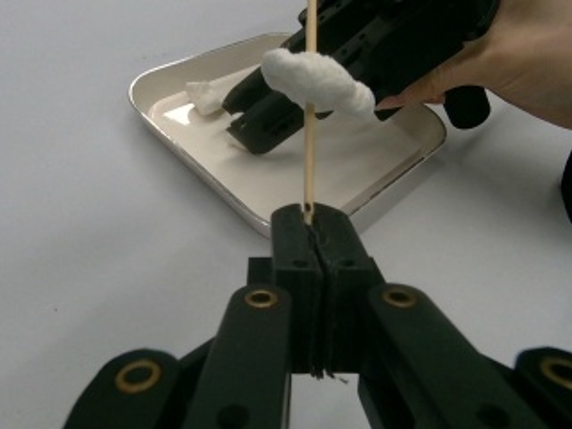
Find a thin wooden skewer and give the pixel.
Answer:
(308, 161)

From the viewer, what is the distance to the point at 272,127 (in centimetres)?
20.0

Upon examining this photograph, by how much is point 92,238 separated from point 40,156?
6.4 centimetres

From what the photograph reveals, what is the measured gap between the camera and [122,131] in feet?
0.710

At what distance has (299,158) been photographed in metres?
0.223

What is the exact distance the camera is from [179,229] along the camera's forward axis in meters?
0.179

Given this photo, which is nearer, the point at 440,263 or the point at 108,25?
the point at 440,263

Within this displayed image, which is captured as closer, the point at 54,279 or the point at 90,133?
the point at 54,279

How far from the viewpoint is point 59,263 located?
0.515 feet

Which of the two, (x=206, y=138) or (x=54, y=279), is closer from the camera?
(x=54, y=279)

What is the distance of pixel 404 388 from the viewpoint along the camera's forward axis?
2.15 inches

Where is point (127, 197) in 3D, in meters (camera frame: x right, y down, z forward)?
(-0.078, -0.008, 0.186)

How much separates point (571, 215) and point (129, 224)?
24.4 cm

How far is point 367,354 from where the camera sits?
7.2 cm

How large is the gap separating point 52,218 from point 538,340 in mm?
223

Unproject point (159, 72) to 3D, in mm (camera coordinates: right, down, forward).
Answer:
(-76, -86, 229)

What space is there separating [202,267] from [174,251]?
1.5 cm

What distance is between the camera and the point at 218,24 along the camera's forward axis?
1.060ft
